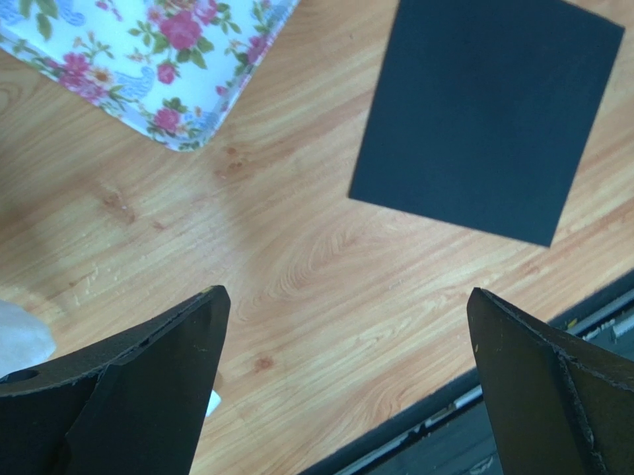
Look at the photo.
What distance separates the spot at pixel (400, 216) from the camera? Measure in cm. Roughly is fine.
~35 centimetres
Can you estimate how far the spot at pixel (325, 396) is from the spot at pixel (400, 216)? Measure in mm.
~174 millimetres
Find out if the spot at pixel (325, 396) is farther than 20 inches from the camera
nope
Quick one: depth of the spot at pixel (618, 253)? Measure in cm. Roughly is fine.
~40 centimetres
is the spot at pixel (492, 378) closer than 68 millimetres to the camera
nope
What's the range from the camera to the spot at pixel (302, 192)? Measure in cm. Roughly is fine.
~34 centimetres
